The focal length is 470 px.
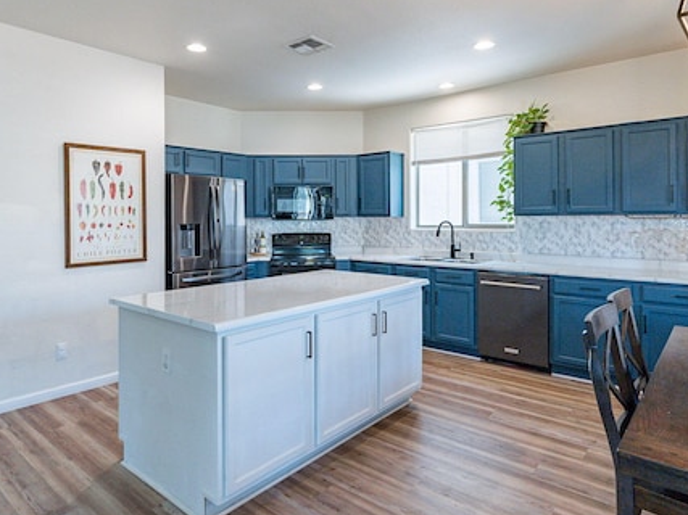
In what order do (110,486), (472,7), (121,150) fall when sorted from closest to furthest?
(110,486) → (472,7) → (121,150)

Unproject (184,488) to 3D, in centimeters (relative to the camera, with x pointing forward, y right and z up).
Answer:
(218, -74, -106)

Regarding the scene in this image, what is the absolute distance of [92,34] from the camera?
3310mm

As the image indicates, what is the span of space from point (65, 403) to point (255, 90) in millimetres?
3496

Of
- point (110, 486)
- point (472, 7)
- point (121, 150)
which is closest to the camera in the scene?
point (110, 486)

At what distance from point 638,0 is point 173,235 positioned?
394cm

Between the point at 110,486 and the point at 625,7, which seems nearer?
the point at 110,486

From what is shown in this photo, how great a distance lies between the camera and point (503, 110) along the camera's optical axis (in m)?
4.97

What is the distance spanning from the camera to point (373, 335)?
2.95 m

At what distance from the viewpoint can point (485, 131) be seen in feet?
17.1

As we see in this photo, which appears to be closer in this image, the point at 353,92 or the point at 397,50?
the point at 397,50

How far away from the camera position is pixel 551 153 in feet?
14.6

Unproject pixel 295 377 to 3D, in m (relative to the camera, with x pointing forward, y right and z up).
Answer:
(2.39, -0.25, -0.60)

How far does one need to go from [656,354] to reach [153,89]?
4.68 m

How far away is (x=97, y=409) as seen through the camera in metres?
3.31

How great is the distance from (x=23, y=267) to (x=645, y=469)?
12.2ft

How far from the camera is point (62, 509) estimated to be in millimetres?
2147

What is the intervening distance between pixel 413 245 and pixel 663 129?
273 cm

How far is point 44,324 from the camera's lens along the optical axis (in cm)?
342

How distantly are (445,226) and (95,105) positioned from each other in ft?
12.6

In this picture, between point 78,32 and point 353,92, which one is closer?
point 78,32

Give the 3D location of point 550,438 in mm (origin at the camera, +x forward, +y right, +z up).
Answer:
(3025, 1241, -1094)

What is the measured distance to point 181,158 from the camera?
486cm
